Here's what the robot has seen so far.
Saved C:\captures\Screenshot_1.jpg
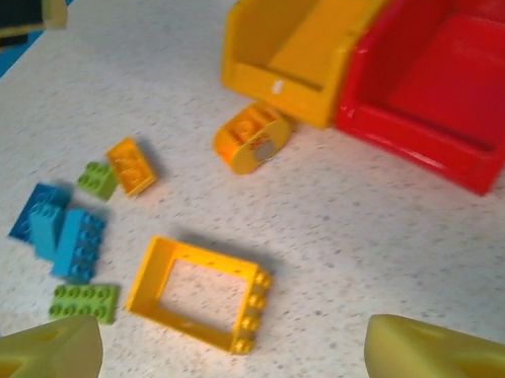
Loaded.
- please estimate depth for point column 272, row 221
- approximately 33.6 centimeters
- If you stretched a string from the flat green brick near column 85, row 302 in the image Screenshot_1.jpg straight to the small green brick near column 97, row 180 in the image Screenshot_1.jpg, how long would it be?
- approximately 11.6 centimeters
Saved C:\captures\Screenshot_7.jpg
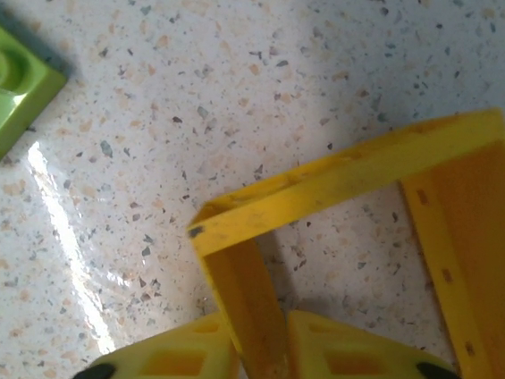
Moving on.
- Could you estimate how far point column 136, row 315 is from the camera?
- approximately 9.8 centimeters
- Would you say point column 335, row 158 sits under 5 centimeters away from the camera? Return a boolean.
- false
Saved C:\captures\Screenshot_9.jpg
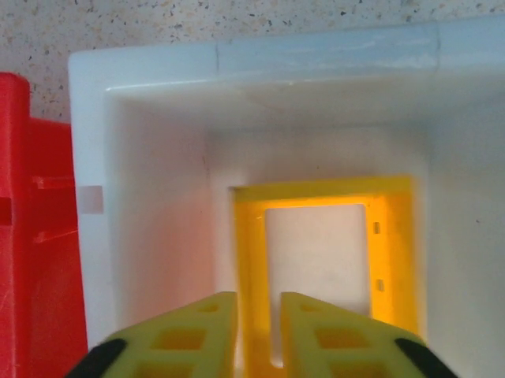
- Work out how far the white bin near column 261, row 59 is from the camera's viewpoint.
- approximately 6.6 centimeters
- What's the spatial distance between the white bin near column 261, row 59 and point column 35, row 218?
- approximately 7.1 centimeters
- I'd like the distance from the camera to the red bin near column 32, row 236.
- approximately 8.1 centimeters
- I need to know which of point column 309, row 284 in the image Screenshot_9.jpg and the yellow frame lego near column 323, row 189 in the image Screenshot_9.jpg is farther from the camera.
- point column 309, row 284 in the image Screenshot_9.jpg
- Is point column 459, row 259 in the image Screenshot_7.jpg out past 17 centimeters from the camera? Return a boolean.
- false
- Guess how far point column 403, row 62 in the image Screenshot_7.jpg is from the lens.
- approximately 9.6 centimeters
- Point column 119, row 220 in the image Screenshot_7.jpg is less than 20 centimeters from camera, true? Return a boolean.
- true
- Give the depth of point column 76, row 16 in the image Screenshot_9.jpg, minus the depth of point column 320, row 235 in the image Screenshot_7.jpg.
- 5.5 centimeters
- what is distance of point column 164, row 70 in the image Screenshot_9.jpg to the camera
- approximately 6.9 centimeters
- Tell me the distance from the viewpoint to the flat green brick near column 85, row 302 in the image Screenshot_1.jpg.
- approximately 33.9 centimeters
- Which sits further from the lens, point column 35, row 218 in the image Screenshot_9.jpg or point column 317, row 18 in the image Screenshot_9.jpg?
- point column 317, row 18 in the image Screenshot_9.jpg
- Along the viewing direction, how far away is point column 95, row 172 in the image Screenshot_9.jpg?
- approximately 7.5 centimeters
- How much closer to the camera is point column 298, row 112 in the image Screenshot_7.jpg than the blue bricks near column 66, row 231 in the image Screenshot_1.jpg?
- 25.6 centimeters
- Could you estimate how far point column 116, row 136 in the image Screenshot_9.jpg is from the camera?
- approximately 8.0 centimeters
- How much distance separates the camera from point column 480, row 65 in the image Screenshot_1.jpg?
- approximately 34.3 centimeters
